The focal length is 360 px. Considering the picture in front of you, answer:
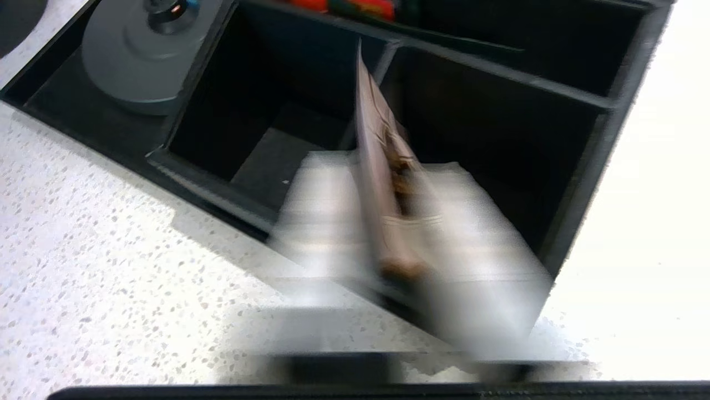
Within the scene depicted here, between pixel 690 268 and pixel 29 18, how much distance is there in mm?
491

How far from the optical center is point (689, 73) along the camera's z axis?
0.203m

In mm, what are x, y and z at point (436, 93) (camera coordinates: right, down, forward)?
(33, -46, 153)

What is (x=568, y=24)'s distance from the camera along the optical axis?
0.134 m

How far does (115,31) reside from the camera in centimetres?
25.9

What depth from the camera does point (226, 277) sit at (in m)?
0.201

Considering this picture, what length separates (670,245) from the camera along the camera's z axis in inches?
6.77

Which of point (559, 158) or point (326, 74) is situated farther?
point (326, 74)

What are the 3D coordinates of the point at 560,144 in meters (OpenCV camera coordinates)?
(0.078, -0.022, 0.138)

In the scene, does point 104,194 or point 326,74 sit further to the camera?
point 104,194

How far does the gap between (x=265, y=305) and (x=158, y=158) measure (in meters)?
0.090

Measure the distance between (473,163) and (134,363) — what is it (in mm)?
208

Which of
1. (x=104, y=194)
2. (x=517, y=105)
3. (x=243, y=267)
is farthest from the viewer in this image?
(x=104, y=194)

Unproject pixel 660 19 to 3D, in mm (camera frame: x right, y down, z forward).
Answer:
(102, -62, 120)

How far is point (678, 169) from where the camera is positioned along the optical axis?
184 mm

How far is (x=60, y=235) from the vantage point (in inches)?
8.98

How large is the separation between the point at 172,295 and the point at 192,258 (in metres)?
0.023

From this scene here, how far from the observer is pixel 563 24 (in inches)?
5.30

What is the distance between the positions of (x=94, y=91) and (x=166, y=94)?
0.080 metres

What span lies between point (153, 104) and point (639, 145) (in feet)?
0.951

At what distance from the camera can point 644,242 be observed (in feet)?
0.572

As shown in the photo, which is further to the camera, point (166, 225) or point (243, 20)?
point (166, 225)

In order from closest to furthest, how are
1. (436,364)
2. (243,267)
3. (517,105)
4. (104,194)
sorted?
(517,105), (436,364), (243,267), (104,194)
